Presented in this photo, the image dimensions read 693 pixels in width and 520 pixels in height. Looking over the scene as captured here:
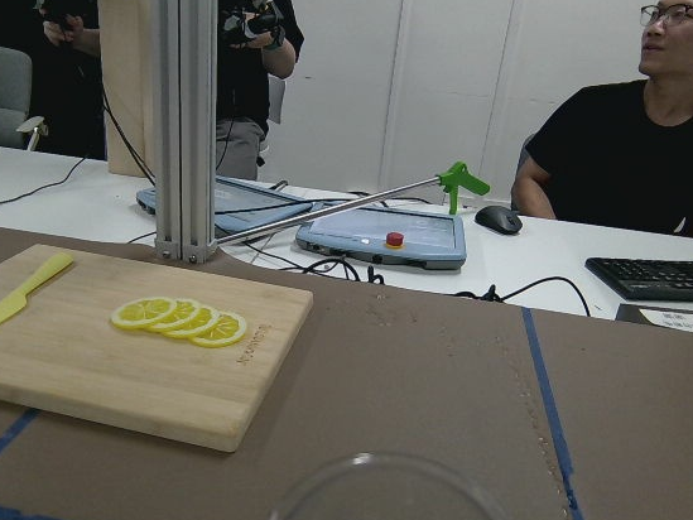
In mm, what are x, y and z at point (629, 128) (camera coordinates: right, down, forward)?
(696, -325, 1464)

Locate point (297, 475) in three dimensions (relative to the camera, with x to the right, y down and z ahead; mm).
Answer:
(-34, 148, 400)

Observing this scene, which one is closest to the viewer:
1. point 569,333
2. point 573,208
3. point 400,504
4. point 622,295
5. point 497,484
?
point 400,504

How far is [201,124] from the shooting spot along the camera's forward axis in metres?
0.620

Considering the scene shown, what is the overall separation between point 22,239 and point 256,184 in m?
0.638

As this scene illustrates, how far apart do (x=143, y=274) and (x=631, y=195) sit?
4.189ft

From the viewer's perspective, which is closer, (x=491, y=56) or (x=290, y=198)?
(x=290, y=198)

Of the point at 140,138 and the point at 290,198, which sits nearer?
the point at 290,198

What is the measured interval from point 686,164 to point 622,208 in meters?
0.169

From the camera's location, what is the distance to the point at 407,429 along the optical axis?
0.459 metres

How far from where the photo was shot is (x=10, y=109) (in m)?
2.421

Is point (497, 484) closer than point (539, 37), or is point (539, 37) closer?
point (497, 484)

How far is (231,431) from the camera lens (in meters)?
0.410

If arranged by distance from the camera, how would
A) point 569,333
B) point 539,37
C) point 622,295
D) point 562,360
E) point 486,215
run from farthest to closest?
point 539,37 > point 486,215 > point 622,295 > point 569,333 > point 562,360

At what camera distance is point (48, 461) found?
387 mm

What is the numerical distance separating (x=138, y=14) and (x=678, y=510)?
1.250 meters

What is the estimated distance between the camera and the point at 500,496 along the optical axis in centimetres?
40.3

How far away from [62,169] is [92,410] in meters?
1.082

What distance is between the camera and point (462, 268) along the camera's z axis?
1.024 metres

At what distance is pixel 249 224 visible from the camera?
103.4cm

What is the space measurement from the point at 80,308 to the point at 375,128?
212.0 centimetres

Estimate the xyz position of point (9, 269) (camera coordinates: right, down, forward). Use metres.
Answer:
(-0.351, 0.010, 0.596)

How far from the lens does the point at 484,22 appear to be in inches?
91.30
